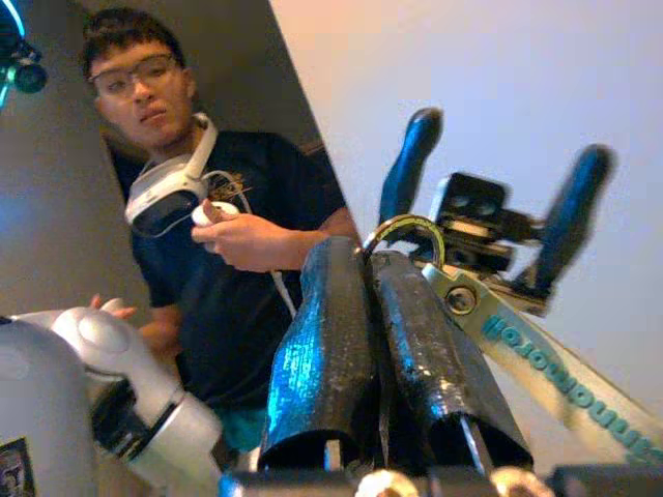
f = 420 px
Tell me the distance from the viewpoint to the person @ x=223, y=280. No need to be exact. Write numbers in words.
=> eighty-five centimetres
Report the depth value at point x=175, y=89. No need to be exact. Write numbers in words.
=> eighty centimetres
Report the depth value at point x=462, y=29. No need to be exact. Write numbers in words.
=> fifty-three centimetres
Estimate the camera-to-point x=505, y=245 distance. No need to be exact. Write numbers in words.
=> twenty-three centimetres
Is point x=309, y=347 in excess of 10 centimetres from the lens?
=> no
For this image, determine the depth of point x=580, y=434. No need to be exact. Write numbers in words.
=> fourteen centimetres
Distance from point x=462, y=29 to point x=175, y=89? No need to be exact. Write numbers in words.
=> fifty-four centimetres
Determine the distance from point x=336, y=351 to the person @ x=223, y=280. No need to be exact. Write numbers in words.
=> eighty-two centimetres
